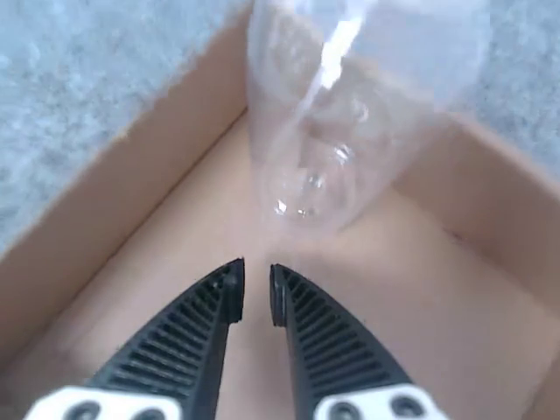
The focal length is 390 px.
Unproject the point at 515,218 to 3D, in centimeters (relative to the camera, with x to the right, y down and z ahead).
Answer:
(7.8, 0.3, 13.5)

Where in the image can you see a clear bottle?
[324, 131]

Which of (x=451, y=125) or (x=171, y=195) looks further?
(x=171, y=195)

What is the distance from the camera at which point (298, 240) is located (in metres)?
0.159

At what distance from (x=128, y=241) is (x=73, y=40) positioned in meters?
0.100

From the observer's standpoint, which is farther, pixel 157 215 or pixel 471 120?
pixel 157 215

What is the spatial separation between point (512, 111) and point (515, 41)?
4.3cm

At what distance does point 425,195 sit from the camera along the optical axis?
0.160 metres

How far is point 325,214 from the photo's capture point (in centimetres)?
16.4

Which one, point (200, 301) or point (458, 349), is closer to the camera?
point (200, 301)

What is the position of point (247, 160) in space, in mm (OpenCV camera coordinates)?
(-18, -21, 169)

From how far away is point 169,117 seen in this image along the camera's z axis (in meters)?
0.130

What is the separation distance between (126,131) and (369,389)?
0.094 m

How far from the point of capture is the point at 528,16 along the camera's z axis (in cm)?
20.8

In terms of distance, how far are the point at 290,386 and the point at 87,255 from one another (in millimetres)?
86

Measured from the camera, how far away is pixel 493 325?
15.6 cm

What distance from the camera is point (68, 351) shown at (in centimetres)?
14.2

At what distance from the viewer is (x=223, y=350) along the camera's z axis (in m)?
0.108
